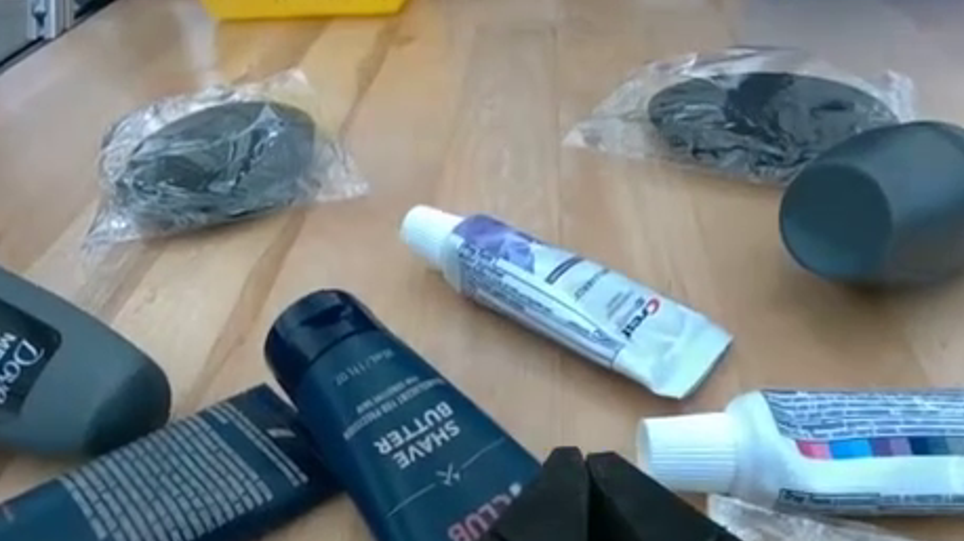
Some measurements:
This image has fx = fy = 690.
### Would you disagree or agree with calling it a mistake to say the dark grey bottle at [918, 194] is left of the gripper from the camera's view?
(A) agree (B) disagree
A

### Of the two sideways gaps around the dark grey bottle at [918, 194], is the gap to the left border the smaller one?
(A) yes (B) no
B

